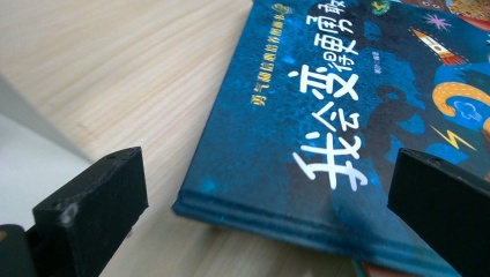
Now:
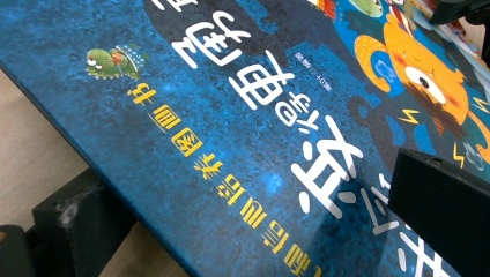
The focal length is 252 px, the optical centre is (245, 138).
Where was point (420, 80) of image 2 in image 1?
out of view
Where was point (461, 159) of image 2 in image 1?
out of view
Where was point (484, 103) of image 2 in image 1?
out of view
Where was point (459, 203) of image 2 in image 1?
on the gripper
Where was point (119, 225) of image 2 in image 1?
on the gripper
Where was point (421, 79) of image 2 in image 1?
out of view
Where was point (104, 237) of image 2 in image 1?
on the gripper
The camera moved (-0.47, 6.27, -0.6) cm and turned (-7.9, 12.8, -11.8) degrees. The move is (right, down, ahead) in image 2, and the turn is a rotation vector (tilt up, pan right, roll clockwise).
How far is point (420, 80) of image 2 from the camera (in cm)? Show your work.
Match in image 1: out of view, so can't triangulate
Depth by eye: about 16.3 cm
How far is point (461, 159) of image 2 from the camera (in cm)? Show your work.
Match in image 1: out of view, so can't triangulate
Depth by eye: about 13.5 cm
